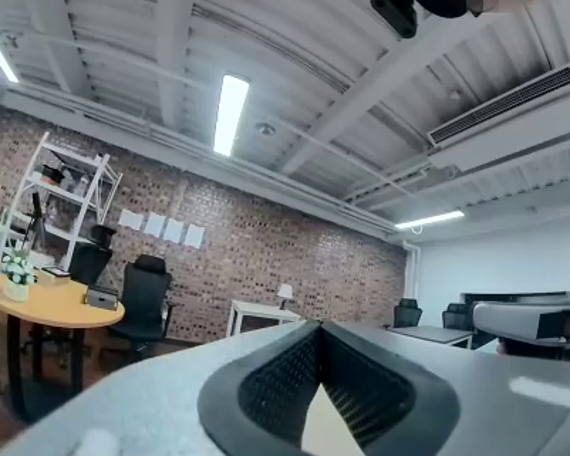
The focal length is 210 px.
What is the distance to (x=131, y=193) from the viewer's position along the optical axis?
2.580 metres

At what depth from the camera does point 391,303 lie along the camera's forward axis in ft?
13.393

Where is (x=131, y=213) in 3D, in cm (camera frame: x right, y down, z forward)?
(-202.1, -16.7, 255.8)

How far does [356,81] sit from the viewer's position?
1.606 meters

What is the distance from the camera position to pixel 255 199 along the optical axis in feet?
10.751

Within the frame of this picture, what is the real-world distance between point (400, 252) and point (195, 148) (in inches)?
176.33

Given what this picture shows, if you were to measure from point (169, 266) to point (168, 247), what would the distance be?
241 millimetres

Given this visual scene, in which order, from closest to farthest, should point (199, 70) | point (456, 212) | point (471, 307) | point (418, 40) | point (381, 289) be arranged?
point (418, 40)
point (199, 70)
point (456, 212)
point (471, 307)
point (381, 289)

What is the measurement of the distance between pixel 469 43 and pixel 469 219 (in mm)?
2893

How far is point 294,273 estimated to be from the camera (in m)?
3.362

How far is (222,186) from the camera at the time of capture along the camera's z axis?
3101mm

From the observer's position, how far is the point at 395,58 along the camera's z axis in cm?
111.4

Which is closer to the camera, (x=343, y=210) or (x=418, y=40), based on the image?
(x=418, y=40)

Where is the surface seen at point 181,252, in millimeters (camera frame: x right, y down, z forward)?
(-1389, 326, 2770)

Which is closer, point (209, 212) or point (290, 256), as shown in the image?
point (209, 212)

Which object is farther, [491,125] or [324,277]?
[324,277]

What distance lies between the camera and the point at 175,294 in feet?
8.740

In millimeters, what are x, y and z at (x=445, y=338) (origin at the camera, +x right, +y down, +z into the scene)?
(1799, 1321, 1896)

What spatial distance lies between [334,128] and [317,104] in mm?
383

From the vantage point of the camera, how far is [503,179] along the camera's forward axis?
2.067m

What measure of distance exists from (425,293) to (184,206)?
466.5cm

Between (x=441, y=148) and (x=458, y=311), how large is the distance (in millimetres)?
2875

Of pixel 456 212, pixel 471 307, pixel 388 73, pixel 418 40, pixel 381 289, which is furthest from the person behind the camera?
pixel 381 289
